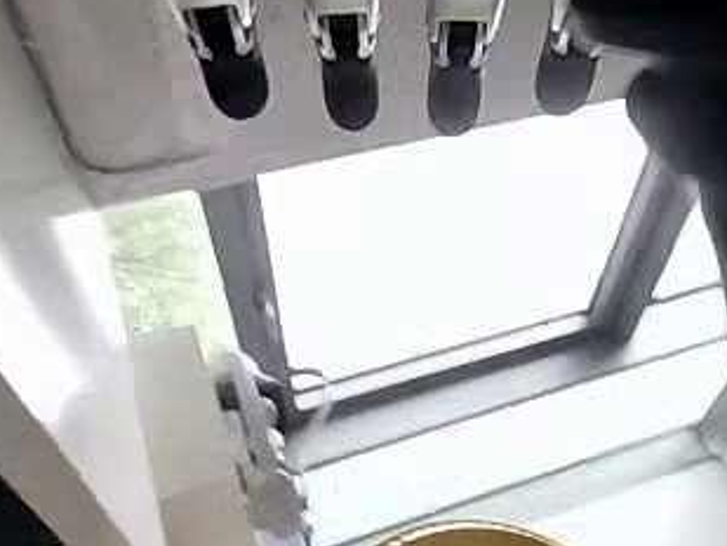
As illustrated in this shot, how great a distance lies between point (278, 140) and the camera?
989 mm

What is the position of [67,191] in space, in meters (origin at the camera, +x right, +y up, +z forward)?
(-0.316, 0.085, 0.851)

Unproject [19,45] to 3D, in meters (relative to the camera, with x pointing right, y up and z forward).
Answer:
(-0.342, 0.226, 0.812)

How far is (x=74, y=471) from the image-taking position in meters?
0.460

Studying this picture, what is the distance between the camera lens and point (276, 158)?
1006 millimetres

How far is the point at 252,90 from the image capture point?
0.172 meters

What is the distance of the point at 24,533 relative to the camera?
0.491 m

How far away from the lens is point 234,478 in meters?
0.876

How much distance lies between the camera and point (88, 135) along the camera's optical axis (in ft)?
2.979

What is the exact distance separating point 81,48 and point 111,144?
122 mm

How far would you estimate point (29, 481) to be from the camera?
0.441 meters

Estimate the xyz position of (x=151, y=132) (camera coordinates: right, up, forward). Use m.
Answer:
(-0.247, 0.164, 0.928)

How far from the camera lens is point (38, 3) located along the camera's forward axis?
0.794 m

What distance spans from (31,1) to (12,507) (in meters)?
0.533
